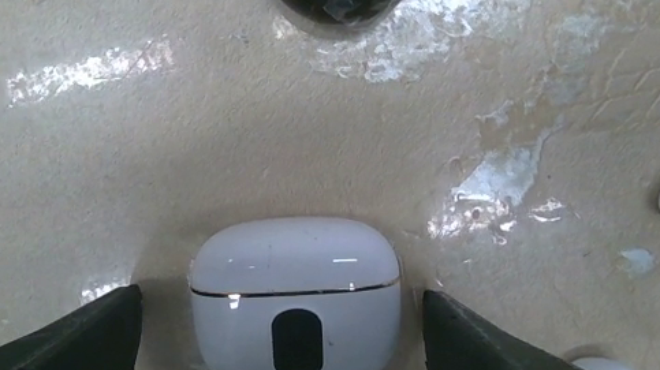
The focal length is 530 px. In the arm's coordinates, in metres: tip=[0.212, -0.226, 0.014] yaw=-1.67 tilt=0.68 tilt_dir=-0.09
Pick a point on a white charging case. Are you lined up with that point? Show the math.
White charging case: pixel (295, 295)
Where the gripper would land if it went straight down: (279, 302)
Error right in the image ≈ 0.004 m
Error up in the image ≈ 0.008 m
Image right, in the arm's axes = (cos(yaw), sin(yaw)) = (cos(-1.67), sin(-1.67)) = (-0.099, -0.995)
Image up, in the arm's axes = (-sin(yaw), cos(yaw)) = (0.995, -0.099)
Move = error right * image right + error up * image up = 0.004 * (-0.099, -0.995) + 0.008 * (0.995, -0.099) = (0.008, -0.005) m
Target = tip + move = (0.212, -0.226) + (0.008, -0.005) = (0.220, -0.231) m
Length of the move = sqrt(0.008^2 + (-0.005)^2) = 0.009 m
Lined up (within 0.02 m)? 0.009 < 0.02, so yes
